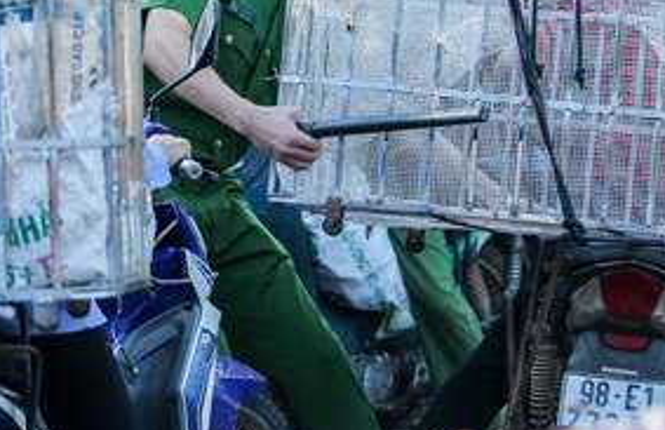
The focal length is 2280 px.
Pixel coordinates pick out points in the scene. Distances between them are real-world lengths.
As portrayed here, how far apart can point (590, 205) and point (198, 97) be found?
1051 mm

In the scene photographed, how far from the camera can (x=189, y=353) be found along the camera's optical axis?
17.8ft

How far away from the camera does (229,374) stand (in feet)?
18.8

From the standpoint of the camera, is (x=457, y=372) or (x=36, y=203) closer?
(x=36, y=203)

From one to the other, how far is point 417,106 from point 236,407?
2.88 ft

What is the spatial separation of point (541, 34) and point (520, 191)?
1.30 feet

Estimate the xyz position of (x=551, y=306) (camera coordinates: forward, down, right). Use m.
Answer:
(6.09, 0.24, 0.58)

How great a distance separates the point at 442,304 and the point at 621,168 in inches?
89.6

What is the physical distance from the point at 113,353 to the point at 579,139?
1.30m

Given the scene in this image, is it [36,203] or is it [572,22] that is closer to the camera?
[36,203]

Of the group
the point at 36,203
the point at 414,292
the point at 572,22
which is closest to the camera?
the point at 36,203

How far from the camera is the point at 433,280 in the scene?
781 centimetres

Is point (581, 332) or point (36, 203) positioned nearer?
point (36, 203)

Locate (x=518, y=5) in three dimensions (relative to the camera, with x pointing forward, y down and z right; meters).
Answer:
(5.56, -0.51, 0.45)

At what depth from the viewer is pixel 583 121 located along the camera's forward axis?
562 centimetres

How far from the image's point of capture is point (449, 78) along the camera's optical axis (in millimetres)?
5662

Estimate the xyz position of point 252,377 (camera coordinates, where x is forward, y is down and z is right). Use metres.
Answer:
(5.78, 0.41, -0.20)

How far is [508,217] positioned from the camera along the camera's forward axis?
224 inches

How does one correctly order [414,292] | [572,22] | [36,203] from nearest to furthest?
[36,203], [572,22], [414,292]

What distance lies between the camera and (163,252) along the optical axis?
5478 mm

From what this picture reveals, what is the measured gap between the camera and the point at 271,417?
590cm

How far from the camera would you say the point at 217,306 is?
597cm

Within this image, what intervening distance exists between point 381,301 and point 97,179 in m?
3.65
